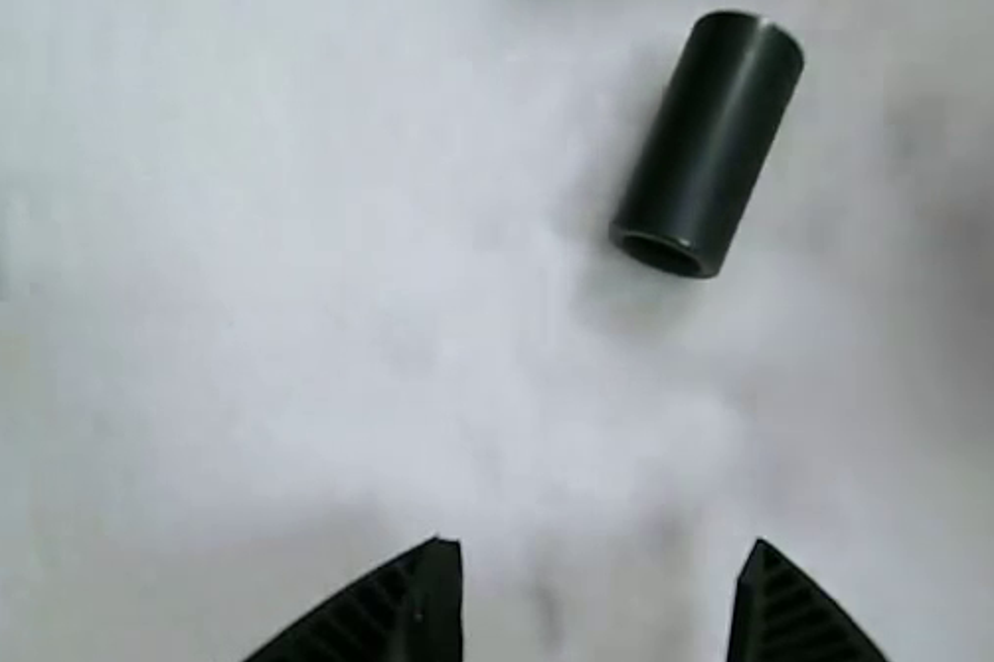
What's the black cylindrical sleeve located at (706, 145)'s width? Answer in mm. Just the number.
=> 17
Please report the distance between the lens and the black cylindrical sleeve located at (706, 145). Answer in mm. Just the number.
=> 127
